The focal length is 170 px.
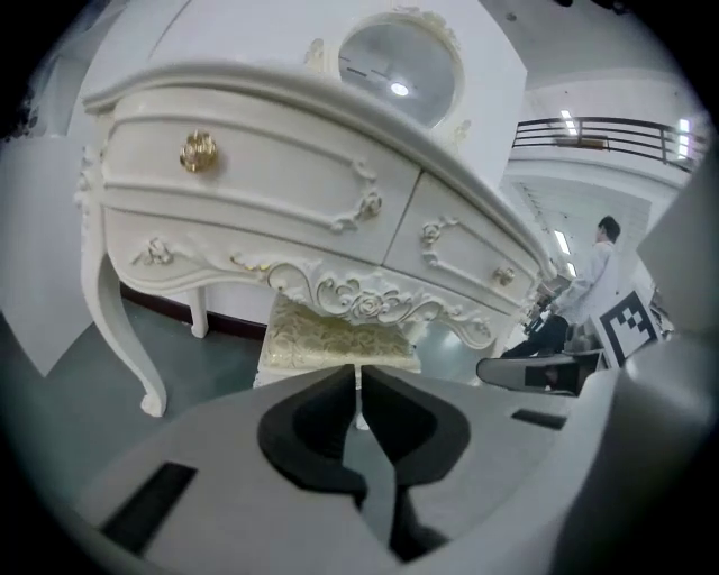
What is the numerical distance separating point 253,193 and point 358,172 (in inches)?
4.25

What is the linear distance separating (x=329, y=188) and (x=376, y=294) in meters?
0.139

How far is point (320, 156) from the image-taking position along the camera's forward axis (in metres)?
0.139

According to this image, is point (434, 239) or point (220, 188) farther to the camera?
point (434, 239)

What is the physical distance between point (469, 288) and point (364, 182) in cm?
23.3

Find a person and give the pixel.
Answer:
[602, 253]

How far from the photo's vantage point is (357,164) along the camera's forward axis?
150 mm

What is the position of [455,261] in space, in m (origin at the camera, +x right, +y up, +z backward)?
(0.144, 0.033, -0.230)

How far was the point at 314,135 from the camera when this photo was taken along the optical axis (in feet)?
0.416

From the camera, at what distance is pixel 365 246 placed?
7.74 inches

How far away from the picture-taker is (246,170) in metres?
0.128

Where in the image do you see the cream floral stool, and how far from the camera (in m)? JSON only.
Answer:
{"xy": [338, 337], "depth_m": 0.348}

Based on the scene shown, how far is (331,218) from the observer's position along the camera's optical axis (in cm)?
17.1

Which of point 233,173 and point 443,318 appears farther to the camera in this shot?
point 443,318

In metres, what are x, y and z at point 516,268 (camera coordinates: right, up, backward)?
(0.309, 0.028, -0.261)

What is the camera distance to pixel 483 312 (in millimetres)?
286

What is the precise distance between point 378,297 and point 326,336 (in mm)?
176

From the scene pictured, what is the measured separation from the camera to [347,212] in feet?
0.560
